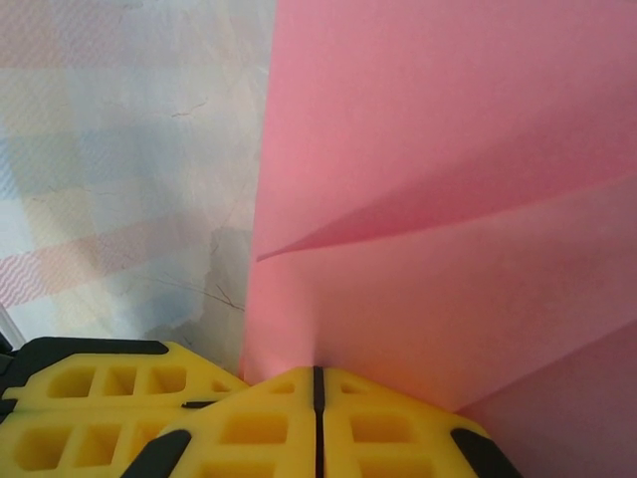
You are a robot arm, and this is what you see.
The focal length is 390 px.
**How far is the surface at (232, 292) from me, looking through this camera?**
11.1 cm

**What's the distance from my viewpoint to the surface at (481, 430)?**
6.3 cm

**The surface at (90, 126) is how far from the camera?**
14.5 cm

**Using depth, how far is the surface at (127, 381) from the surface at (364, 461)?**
8.2 cm

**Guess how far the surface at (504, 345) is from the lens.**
6.1 cm

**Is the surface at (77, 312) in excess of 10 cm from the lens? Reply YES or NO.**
YES

